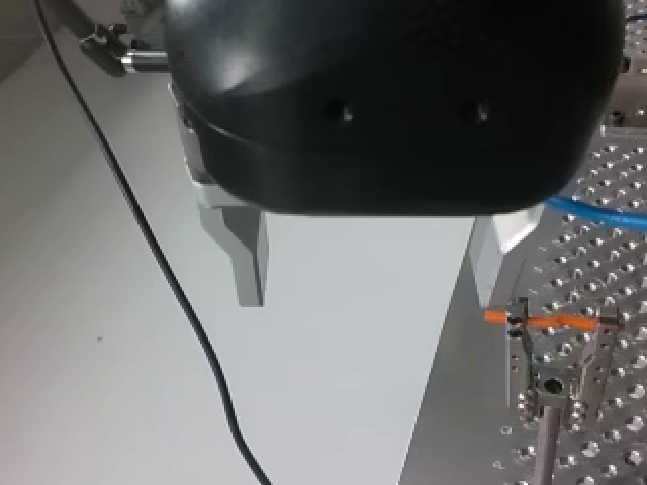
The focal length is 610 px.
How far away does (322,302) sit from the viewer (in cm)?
136.3

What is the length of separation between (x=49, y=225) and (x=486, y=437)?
1.65 m

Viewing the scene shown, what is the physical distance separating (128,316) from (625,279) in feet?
4.04

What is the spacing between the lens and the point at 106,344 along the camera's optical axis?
4.519 ft

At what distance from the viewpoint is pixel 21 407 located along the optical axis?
4.280 ft

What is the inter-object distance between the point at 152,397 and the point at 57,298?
1.446 feet

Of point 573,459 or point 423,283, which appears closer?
point 573,459

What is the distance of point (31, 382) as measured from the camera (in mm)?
1346

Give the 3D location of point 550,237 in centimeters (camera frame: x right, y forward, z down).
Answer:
(15.7, 42.4, -0.3)

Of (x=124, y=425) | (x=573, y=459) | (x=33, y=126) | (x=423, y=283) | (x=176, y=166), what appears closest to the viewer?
(x=573, y=459)

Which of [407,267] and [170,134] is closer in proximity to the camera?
[407,267]

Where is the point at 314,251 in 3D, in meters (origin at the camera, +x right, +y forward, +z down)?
(-0.022, 1.490, 0.022)

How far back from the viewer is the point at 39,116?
220.3cm

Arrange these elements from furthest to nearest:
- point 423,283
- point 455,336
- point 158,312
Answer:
1. point 158,312
2. point 423,283
3. point 455,336

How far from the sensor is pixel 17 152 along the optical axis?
2.06 meters

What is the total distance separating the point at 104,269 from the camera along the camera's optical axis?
5.105 ft

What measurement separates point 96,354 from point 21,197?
0.75 m

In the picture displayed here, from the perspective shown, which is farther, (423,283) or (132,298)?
(132,298)

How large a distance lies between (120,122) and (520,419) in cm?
200.9

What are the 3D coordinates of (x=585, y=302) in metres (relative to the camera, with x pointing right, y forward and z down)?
(0.163, 0.382, 0.037)

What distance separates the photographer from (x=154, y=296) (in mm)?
1455

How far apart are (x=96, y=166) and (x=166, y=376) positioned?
88.4cm

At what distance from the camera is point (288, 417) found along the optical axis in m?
1.18
